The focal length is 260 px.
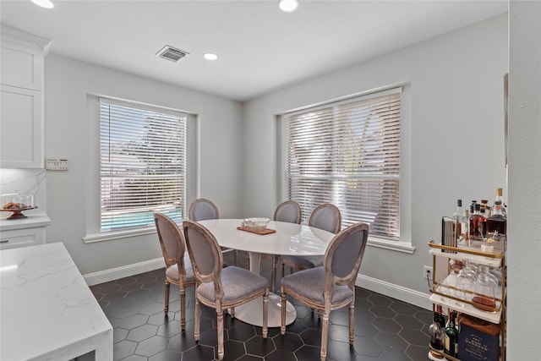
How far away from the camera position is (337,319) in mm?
2414

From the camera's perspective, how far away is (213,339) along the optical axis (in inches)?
82.3

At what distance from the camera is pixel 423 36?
8.18 ft

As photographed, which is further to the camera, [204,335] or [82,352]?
[204,335]

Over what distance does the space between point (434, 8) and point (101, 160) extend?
3879 mm

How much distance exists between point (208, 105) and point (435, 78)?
3156mm

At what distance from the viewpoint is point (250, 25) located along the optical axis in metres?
2.30

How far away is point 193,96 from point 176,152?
0.92 meters

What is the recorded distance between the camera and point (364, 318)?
2.43 metres

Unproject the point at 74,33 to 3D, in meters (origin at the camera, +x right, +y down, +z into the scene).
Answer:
(-1.86, -1.40, 2.45)

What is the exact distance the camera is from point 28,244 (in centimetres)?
243

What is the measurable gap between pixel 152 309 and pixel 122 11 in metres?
2.70

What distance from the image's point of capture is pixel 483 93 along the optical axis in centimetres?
223

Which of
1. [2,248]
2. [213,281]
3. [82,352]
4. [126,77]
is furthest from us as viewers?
[126,77]

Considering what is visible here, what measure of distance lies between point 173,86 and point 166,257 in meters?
2.60

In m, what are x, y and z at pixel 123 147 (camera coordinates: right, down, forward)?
(-1.99, -0.45, 3.49)

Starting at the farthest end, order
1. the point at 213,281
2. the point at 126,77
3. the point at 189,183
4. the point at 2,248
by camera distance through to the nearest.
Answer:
the point at 189,183, the point at 126,77, the point at 2,248, the point at 213,281

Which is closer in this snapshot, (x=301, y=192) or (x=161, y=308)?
(x=161, y=308)

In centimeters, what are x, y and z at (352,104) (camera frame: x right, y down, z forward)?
(104, -96, 326)

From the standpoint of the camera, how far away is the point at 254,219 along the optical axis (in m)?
2.78

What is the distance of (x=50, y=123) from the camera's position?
2.85 m

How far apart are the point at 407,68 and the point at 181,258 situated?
9.53ft
